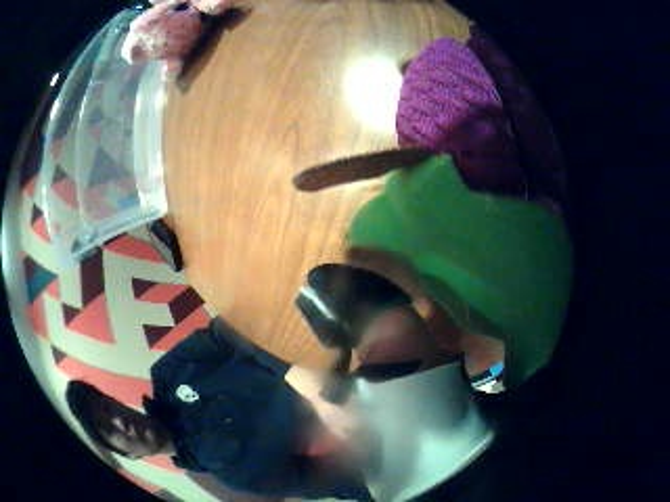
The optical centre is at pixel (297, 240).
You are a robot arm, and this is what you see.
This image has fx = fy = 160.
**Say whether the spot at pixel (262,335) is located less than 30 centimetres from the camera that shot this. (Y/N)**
Y

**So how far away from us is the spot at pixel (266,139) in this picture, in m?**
about 0.08 metres

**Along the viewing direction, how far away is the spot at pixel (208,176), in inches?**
about 5 inches

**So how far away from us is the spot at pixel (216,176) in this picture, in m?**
about 0.12 metres

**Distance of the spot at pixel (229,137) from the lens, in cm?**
about 10 centimetres

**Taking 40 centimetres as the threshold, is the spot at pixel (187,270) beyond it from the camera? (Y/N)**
N

